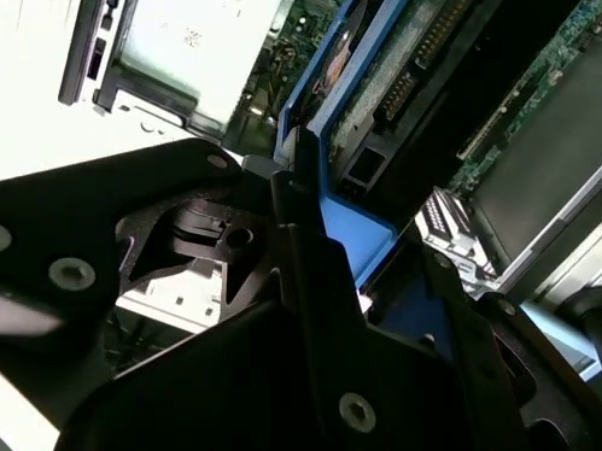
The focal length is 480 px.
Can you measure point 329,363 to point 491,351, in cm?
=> About 4.1 cm, straight-line.
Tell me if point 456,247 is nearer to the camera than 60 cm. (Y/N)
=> Y
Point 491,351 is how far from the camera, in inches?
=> Roughly 3.7 in.
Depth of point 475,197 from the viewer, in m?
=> The camera is 0.482 m from point 475,197.
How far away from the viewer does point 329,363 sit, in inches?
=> I'd estimate 2.8 in.
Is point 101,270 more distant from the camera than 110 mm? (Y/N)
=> N
